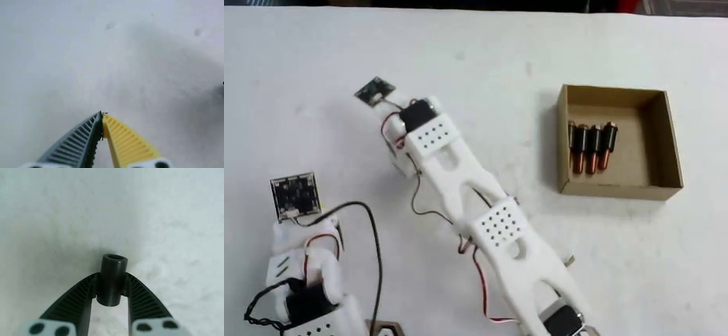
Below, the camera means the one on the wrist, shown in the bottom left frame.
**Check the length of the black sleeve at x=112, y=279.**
Best guess, 4.0 centimeters.

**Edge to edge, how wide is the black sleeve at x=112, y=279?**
1.9 centimeters wide.

